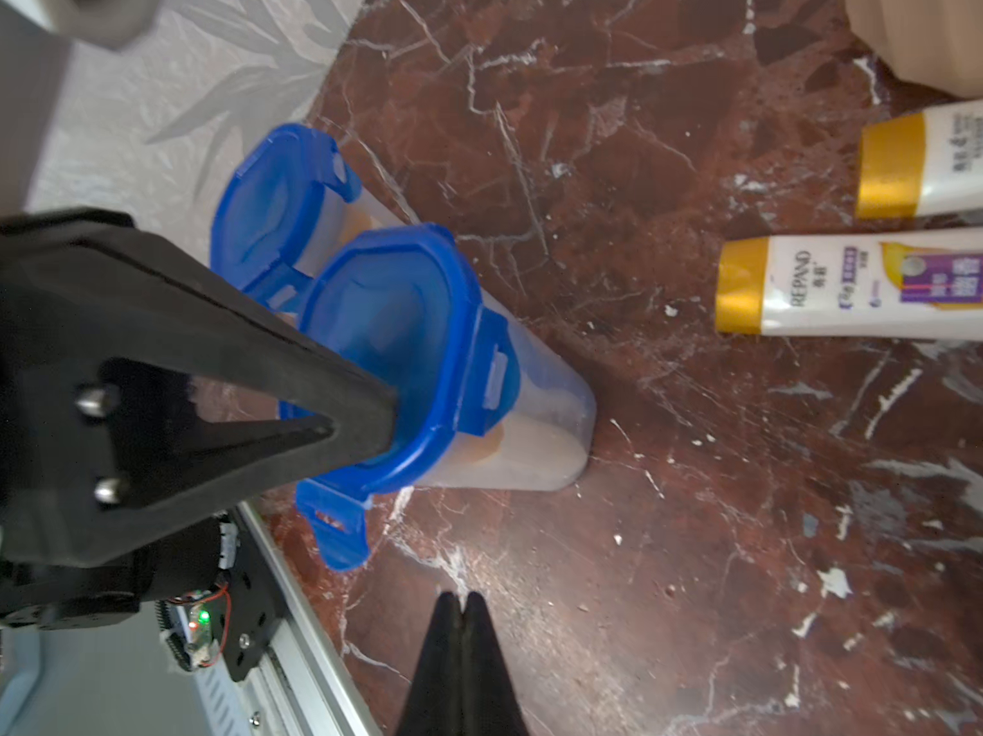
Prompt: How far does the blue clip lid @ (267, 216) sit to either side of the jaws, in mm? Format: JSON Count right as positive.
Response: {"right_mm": -90}

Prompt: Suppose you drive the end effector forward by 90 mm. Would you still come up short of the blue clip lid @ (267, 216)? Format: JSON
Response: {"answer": true}

